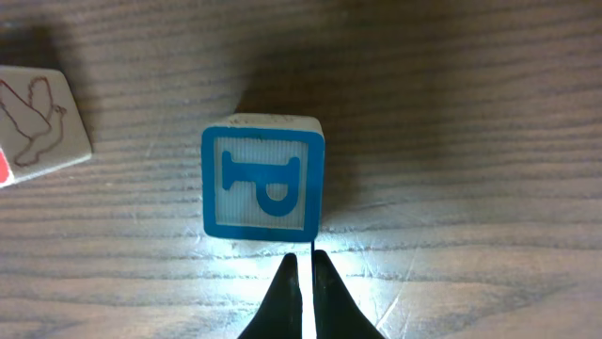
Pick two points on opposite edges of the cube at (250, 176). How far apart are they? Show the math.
Actual size ≈ 2.9 cm
Edges: (202, 174), (323, 180)
Size in pixels = sqrt((323 - 202)^2 + (180 - 174)^2) = 121 px
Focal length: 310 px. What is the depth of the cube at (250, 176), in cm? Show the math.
Distance = focal length * actual size / size in pixels = 310 * 2.9 / 121 = 7.4 cm
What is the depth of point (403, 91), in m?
0.097
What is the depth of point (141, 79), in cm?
9.9
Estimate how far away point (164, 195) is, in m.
0.109
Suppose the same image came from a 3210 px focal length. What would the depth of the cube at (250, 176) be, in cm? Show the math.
Distance = focal length * actual size / size in pixels = 3210 * 2.9 / 121 = 76.9 cm
